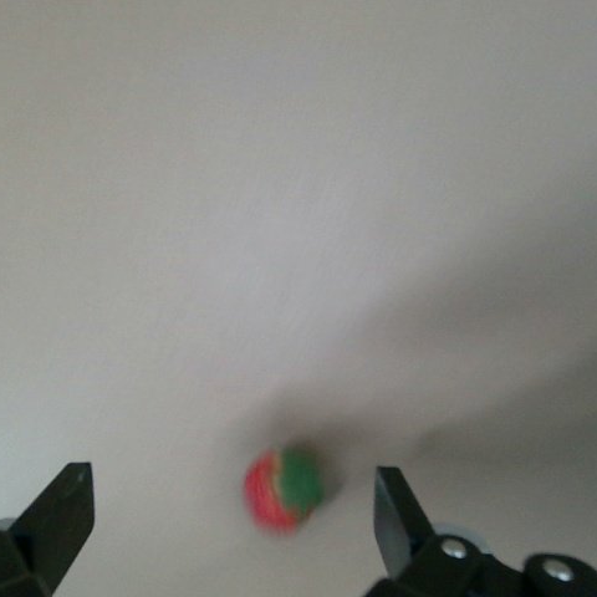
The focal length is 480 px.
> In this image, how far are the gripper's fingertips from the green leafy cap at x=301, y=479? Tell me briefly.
About 1.9 inches from the green leafy cap at x=301, y=479.
